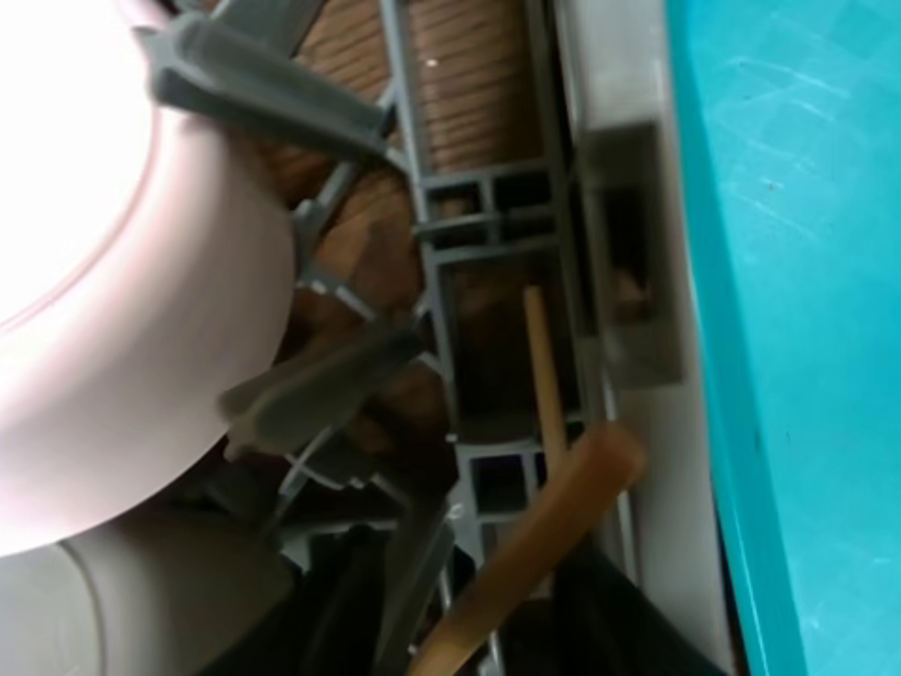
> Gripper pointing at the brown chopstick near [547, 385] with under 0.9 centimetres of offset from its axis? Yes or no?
No
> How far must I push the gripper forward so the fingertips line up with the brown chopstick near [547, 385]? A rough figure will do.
Around 7 centimetres
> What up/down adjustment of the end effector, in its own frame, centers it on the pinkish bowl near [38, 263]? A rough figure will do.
4 centimetres up
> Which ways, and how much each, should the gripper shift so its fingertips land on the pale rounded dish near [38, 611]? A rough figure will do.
8 centimetres left, then 2 centimetres down, then 1 centimetre forward
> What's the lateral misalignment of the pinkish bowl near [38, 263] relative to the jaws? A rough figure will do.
6 centimetres left
